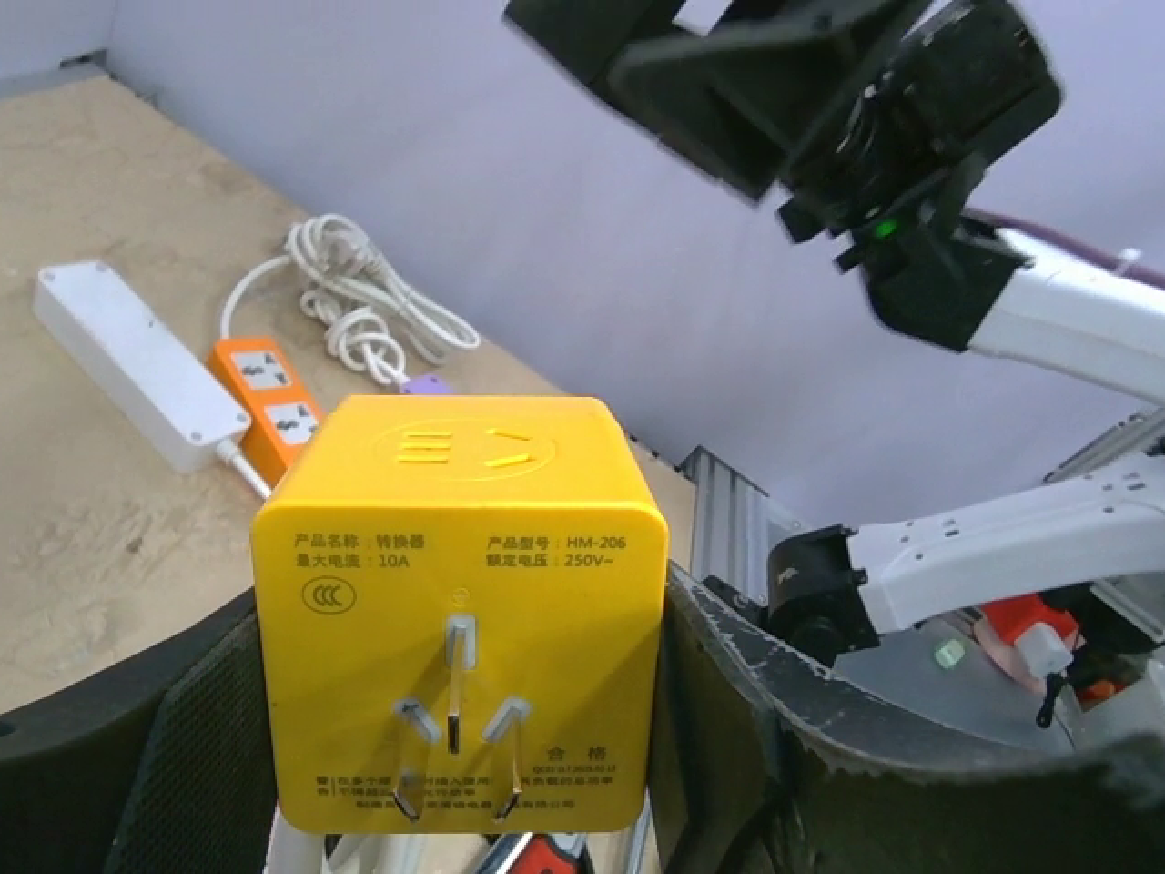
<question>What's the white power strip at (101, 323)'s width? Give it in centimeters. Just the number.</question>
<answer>6</answer>
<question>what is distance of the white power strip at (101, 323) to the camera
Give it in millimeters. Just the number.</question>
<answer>485</answer>
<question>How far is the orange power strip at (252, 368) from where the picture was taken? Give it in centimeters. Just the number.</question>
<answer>53</answer>
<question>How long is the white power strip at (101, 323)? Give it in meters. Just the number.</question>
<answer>0.17</answer>
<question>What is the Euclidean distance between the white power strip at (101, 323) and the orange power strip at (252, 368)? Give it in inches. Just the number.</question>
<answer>4</answer>
